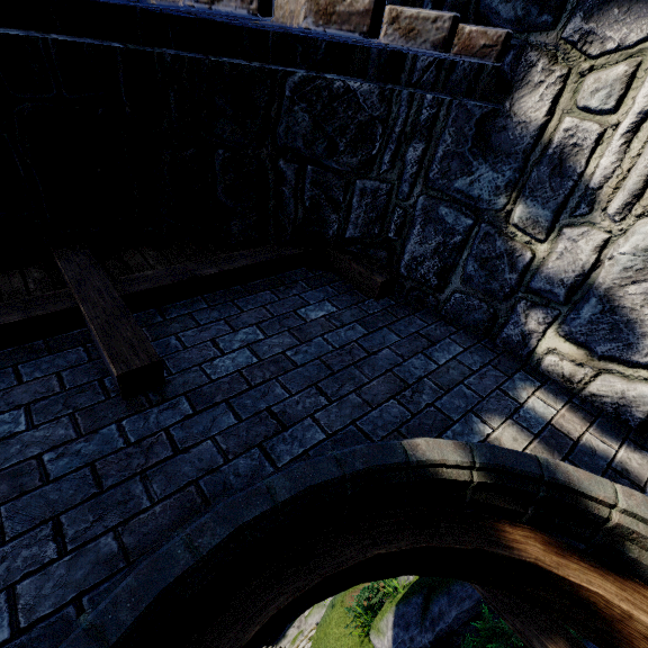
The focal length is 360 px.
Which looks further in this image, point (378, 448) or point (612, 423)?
point (612, 423)

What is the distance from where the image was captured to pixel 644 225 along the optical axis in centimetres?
216

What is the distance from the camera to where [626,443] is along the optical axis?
7.80 feet

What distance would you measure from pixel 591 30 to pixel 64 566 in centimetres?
364

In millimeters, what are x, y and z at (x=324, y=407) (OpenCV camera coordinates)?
(-1, 527, 2229)

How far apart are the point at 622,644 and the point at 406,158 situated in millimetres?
3136

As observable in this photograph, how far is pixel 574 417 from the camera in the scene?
250 centimetres

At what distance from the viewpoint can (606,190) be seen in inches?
88.2

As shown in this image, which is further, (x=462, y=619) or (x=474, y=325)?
(x=462, y=619)

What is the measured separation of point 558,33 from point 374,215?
155cm

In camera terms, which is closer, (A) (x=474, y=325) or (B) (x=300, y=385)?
(B) (x=300, y=385)

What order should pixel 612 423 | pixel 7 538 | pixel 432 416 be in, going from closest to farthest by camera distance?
pixel 7 538
pixel 432 416
pixel 612 423

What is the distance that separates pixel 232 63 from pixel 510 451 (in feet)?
10.1

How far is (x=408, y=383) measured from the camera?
252 centimetres

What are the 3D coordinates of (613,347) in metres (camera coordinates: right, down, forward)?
(1.91, 0.16, 2.45)

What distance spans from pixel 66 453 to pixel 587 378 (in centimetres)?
329

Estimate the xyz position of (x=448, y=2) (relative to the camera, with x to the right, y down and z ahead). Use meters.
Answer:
(0.77, -1.99, 2.32)

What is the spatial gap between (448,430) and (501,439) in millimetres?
330

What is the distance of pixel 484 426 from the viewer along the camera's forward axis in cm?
231

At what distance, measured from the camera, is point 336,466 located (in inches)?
64.0

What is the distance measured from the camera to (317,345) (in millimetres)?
2690

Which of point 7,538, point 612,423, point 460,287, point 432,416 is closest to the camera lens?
point 7,538

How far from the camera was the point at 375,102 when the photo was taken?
2.75m
